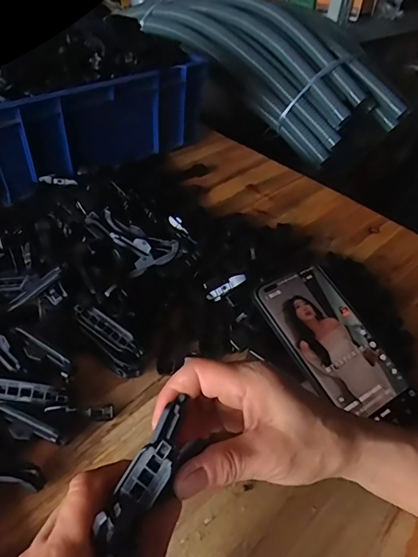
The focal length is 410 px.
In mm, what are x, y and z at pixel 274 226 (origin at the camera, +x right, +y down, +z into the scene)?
(83, -65, 511)

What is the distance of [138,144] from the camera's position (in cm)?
59.5

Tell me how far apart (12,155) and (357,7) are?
0.795 m

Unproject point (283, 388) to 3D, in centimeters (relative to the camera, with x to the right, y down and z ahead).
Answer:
(4.2, 6.3, 23.2)

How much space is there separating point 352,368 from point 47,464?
253 mm

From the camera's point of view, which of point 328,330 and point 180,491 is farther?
point 328,330

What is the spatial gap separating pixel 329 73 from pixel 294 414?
71.5 centimetres

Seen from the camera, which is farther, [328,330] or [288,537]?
[328,330]

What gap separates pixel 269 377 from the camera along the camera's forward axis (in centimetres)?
23.3

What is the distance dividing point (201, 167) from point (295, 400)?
0.450m

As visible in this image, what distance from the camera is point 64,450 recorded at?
12.21 inches

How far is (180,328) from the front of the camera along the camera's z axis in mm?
390

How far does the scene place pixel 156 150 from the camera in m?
0.628

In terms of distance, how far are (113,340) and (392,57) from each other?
1.194 metres

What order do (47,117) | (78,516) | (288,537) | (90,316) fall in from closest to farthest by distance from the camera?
(78,516) → (288,537) → (90,316) → (47,117)

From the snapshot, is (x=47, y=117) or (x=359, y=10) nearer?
(x=47, y=117)

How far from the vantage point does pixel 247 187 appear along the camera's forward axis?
59.0cm

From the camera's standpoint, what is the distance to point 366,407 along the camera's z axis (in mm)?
333

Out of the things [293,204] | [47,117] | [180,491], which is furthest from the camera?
[293,204]

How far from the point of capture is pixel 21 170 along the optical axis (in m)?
0.502

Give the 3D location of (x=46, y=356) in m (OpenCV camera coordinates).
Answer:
(-0.134, 0.065, 0.340)

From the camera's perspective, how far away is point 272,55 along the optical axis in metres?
0.756

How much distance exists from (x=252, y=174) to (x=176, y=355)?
34.3 centimetres
